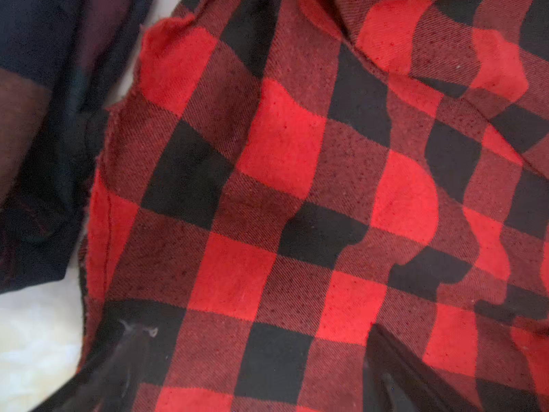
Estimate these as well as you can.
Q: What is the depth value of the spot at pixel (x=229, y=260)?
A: approx. 0.116 m
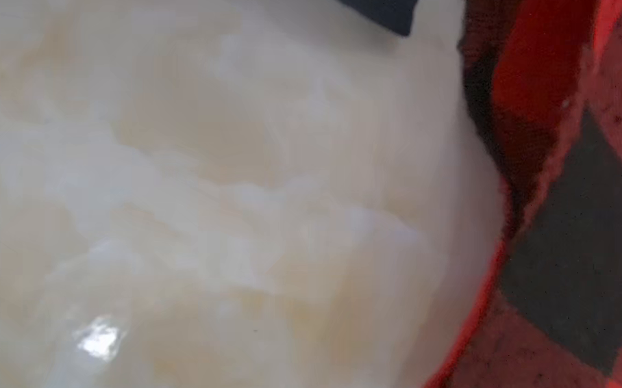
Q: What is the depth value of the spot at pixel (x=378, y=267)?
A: approx. 0.105 m
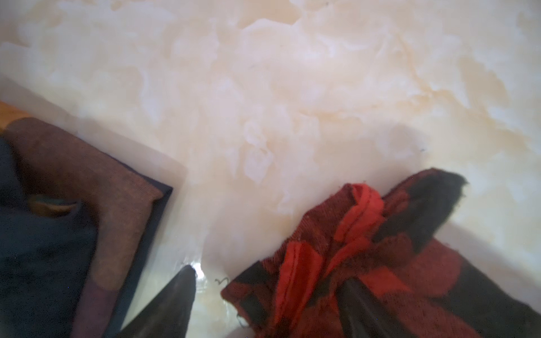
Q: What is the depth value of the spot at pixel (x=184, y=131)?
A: approx. 0.103 m
